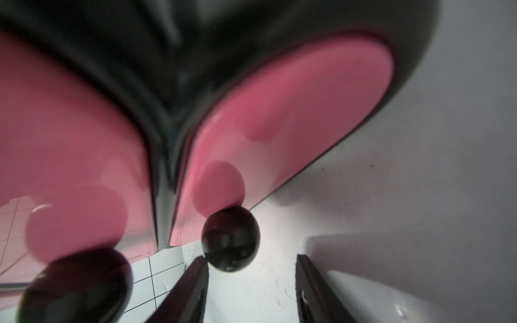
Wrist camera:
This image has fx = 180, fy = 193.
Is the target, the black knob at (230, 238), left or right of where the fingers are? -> left
